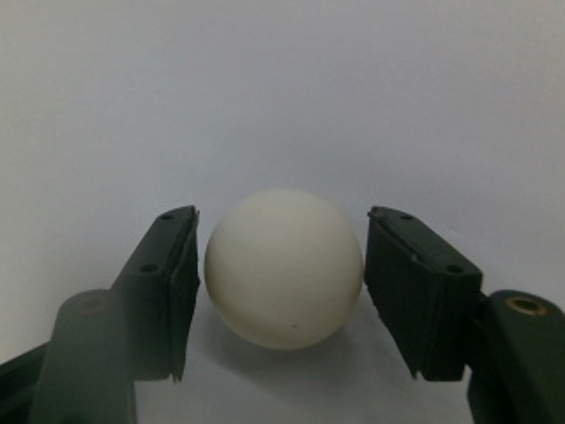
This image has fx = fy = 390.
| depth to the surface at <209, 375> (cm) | 10 |
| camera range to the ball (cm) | 8 |
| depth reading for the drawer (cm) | Drawer not visible |
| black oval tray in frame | No |
